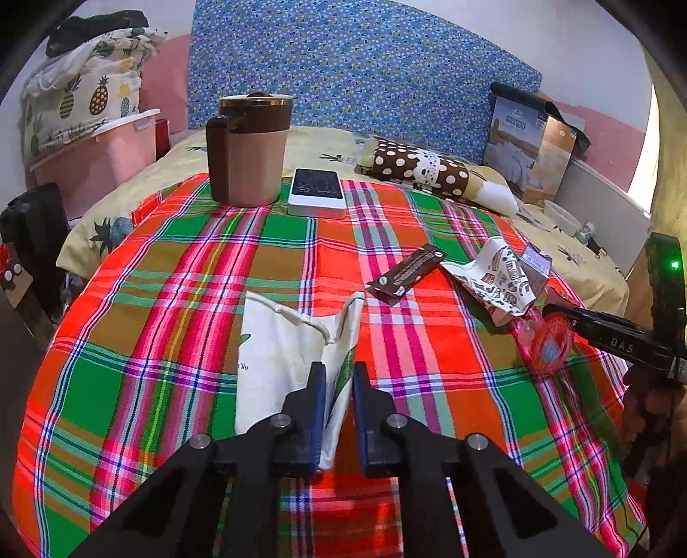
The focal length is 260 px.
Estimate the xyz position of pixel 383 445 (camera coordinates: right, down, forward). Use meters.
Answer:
(0.013, 0.043, 0.069)

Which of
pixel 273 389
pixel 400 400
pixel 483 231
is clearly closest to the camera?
pixel 273 389

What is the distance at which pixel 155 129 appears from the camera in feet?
2.244

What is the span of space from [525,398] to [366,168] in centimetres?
70.5

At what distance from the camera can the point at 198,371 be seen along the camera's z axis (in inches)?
5.29

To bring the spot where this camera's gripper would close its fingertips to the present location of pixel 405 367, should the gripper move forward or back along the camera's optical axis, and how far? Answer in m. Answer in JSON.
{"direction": "forward", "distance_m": 0.032}

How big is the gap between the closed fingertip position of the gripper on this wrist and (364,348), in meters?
0.041

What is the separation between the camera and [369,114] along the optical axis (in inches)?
42.24

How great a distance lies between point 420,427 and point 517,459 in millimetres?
119

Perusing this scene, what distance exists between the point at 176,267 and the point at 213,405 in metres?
0.125

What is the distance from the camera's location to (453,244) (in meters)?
0.295

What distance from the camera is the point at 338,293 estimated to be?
200mm

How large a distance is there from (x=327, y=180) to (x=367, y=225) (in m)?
0.115

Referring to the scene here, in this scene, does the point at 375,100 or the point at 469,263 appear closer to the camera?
the point at 469,263

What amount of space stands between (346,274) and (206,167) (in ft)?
2.076

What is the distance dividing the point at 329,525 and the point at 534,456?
14.1 centimetres

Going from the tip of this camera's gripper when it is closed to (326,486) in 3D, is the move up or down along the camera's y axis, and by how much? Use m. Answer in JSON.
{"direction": "down", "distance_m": 0.054}

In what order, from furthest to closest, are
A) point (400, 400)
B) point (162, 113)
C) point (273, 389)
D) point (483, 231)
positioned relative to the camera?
point (162, 113), point (483, 231), point (400, 400), point (273, 389)

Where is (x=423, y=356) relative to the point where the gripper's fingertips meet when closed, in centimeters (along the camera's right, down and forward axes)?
(5.6, 0.2, 4.1)

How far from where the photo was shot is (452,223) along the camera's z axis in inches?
12.89

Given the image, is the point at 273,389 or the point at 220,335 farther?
the point at 220,335

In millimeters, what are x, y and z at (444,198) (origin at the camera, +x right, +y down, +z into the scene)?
(301, -300, 685)

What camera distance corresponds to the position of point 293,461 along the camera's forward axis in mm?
63

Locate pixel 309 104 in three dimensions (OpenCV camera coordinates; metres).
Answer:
(-0.150, -0.949, 1.014)

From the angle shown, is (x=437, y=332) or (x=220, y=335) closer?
(x=220, y=335)

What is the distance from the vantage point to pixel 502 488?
48 mm

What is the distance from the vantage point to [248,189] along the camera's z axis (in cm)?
27.0
